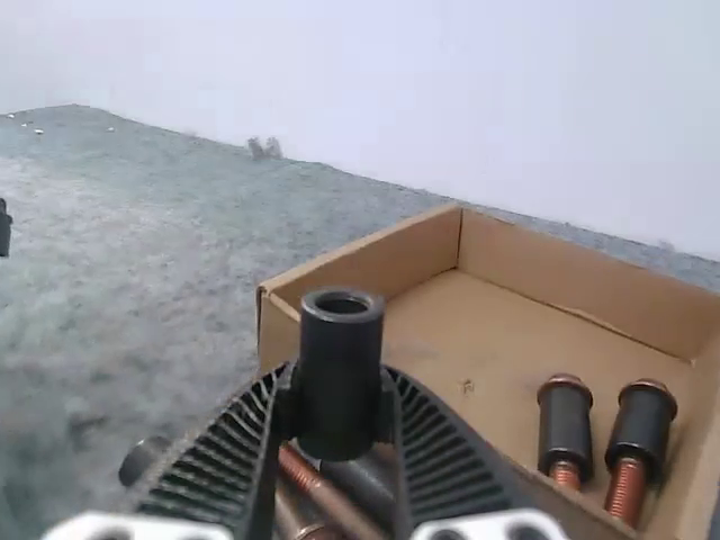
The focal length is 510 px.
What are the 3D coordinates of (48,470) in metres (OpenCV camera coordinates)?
(-0.107, 0.066, 0.167)

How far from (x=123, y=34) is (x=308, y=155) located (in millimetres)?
256

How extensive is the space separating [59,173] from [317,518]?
38.8 cm

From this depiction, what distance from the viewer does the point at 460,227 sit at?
303 mm

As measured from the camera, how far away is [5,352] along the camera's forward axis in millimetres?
217

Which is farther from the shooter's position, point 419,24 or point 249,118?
point 249,118

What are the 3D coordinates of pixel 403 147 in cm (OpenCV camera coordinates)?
(2.8, -10.8, 44.5)

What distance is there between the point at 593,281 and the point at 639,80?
171 millimetres

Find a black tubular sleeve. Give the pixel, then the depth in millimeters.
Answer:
(341, 343), 105 millimeters

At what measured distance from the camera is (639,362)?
244mm

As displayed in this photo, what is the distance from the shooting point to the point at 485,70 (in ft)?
1.276

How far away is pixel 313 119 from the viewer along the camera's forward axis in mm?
477

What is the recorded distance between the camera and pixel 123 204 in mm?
370

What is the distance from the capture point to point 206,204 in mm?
385

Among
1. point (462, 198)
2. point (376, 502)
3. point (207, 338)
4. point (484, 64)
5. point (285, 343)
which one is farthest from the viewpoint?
point (462, 198)

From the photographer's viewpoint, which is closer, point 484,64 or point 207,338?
point 207,338

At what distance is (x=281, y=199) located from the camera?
0.405 m

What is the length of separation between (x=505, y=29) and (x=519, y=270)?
0.643ft
